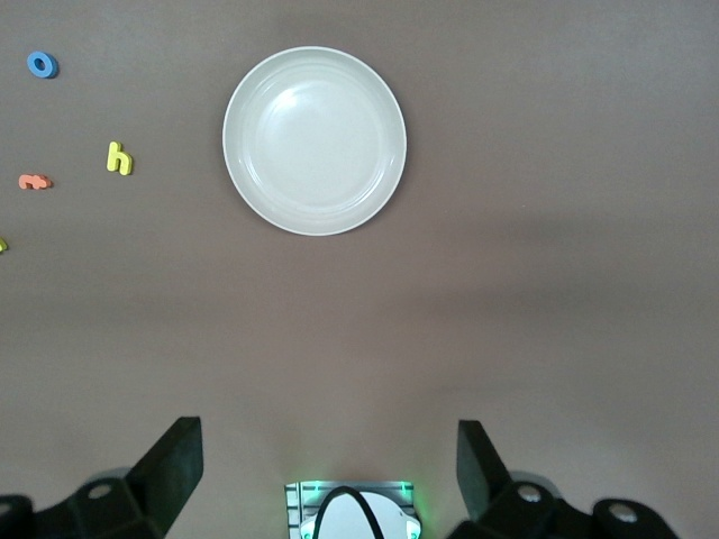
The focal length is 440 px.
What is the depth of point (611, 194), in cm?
51.7
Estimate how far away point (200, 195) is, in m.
0.51
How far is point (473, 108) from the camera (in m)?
0.48
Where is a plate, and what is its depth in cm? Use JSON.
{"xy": [316, 135], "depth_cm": 48.4}
